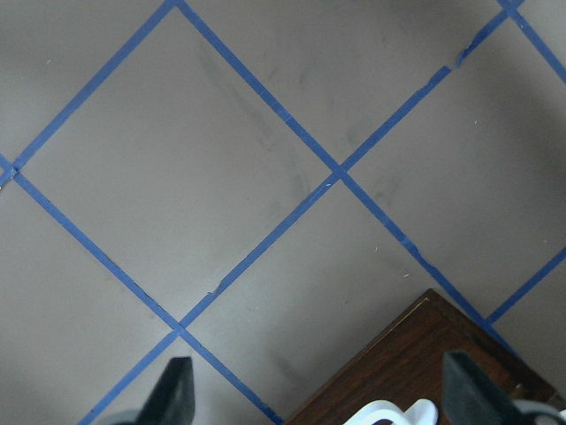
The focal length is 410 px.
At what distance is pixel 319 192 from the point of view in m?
0.433

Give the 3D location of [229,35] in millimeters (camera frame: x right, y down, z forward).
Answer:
(-59, -175, 410)

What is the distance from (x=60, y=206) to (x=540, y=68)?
1.712ft

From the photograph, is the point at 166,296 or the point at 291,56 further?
the point at 166,296

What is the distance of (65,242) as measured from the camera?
0.432 metres

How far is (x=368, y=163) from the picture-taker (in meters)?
0.431

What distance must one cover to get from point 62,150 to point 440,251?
41.4 centimetres

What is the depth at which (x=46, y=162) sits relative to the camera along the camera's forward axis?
421mm

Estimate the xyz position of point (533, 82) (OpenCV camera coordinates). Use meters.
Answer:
(0.257, -0.133, 0.426)

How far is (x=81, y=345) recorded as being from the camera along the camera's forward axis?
44.7 cm

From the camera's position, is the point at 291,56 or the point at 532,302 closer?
the point at 291,56

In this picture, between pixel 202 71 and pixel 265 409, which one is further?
pixel 265 409

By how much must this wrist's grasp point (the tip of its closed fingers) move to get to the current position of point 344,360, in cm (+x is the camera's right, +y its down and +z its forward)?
(5.3, 10.9, 29.9)

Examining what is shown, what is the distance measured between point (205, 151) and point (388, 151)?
0.191m

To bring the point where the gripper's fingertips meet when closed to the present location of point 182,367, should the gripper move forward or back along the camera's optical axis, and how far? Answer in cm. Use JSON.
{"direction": "back", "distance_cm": 2.6}

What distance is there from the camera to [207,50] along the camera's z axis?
41.1 cm

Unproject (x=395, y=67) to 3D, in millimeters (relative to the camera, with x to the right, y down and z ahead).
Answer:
(111, -146, 419)

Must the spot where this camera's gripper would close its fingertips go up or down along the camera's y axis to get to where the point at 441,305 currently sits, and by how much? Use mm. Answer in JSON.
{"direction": "down", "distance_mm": 35}

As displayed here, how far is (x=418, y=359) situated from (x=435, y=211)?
158mm

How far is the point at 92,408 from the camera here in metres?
0.456

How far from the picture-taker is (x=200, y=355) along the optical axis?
453 mm

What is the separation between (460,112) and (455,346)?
0.775 ft

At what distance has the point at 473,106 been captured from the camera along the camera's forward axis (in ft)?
1.402

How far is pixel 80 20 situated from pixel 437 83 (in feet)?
1.198

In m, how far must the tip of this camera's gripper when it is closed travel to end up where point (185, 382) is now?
0.052
